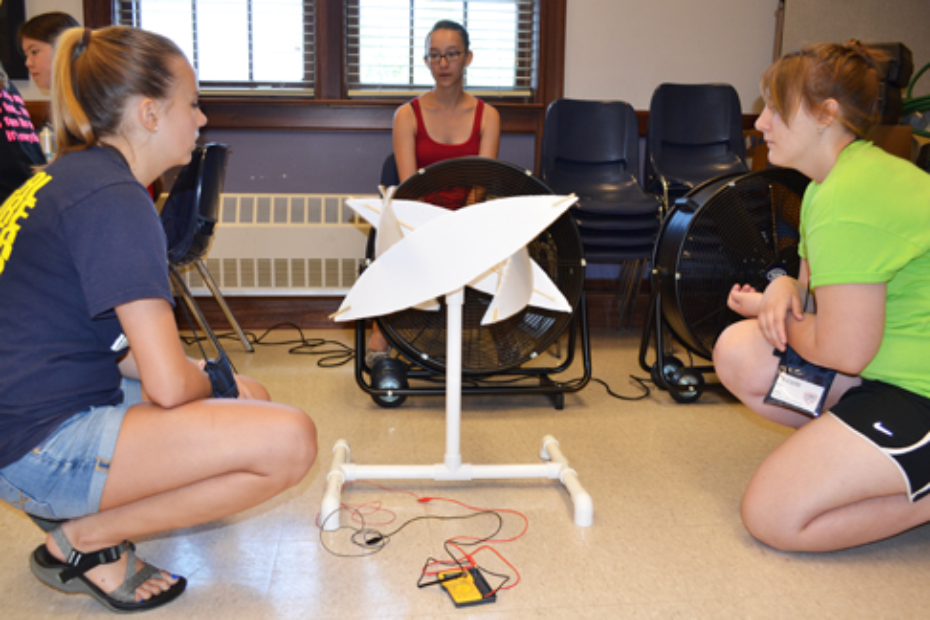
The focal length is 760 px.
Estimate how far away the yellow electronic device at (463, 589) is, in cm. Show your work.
Opposite edges: (438, 575), (495, 600)
Real size ≈ 11.0 cm
Size in pixels = √((495 − 438)² + (600 − 575)²) = 62 px
Depth = focal length × real size ÷ size in pixels = 760 × 11.0 ÷ 62 = 134.8 cm
